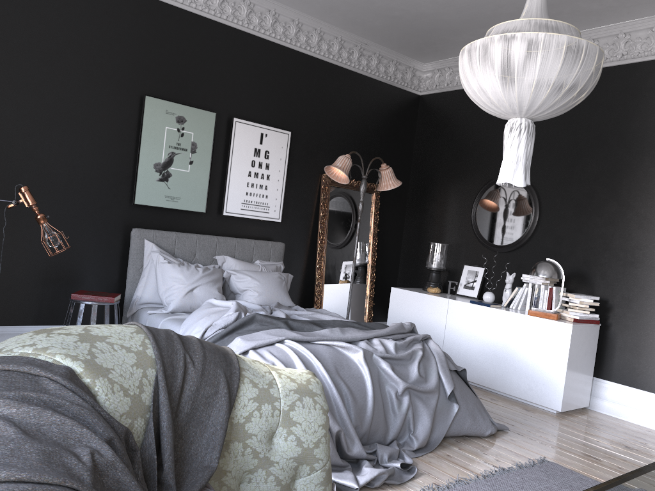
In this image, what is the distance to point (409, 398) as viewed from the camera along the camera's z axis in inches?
160

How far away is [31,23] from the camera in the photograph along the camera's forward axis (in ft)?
15.9

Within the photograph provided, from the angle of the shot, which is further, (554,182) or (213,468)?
(554,182)

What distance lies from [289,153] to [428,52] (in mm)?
2319

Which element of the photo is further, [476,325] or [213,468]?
[476,325]

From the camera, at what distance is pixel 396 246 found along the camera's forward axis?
7.93 meters

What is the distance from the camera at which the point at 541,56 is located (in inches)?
113

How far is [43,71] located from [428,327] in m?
4.74

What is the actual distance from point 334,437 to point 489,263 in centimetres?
400

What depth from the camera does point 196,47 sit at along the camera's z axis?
19.0ft

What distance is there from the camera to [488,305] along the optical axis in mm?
6064

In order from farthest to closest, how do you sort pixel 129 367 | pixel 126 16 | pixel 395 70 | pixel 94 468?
pixel 395 70
pixel 126 16
pixel 129 367
pixel 94 468

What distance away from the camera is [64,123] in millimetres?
5103

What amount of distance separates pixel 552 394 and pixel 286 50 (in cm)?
463

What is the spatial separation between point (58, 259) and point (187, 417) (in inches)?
165

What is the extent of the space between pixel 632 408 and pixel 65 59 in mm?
6189

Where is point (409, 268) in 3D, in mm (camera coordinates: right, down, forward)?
(1130, 166, 7855)

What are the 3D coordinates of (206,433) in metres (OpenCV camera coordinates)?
(-0.34, 0.50, 1.60)

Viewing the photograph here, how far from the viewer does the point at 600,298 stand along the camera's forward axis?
5.79 metres

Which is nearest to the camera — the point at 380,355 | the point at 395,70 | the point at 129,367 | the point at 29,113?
the point at 129,367

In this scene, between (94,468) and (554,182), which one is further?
(554,182)

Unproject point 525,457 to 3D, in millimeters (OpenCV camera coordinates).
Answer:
(1454, 1474, 4166)

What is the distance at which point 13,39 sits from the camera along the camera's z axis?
4786 mm
